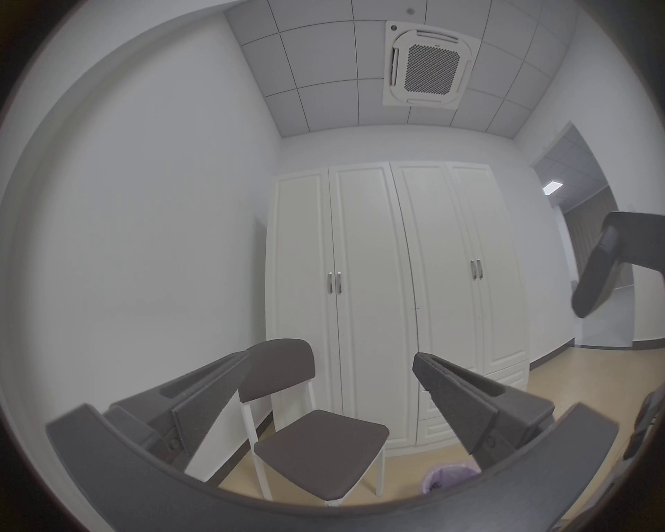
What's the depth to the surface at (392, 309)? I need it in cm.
86.2 centimeters
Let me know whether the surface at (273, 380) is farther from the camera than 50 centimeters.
Yes
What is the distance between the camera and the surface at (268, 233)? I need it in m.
1.033 meters
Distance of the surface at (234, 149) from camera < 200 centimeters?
Yes
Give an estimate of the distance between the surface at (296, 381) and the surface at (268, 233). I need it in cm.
80.9 centimeters
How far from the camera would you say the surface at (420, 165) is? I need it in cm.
99.7 centimeters
